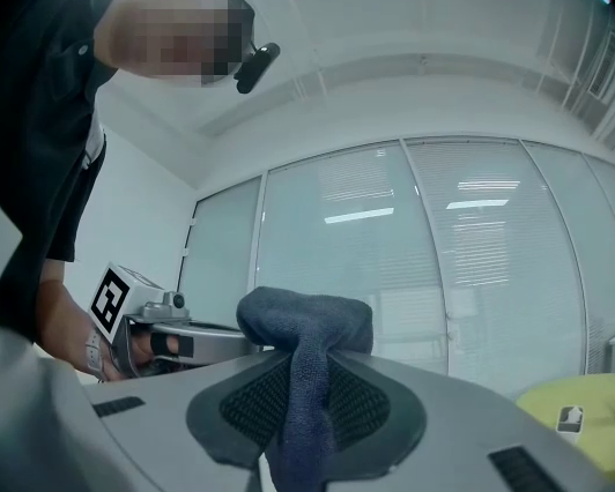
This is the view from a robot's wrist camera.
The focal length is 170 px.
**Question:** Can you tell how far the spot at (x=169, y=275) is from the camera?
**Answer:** Approximately 135.3cm

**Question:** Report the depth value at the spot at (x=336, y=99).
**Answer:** Approximately 150.0cm

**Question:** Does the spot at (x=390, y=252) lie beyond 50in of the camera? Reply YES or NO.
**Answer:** NO

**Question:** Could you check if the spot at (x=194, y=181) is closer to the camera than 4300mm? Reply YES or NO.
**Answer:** YES

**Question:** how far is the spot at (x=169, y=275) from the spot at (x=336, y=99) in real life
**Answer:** Approximately 235.2cm

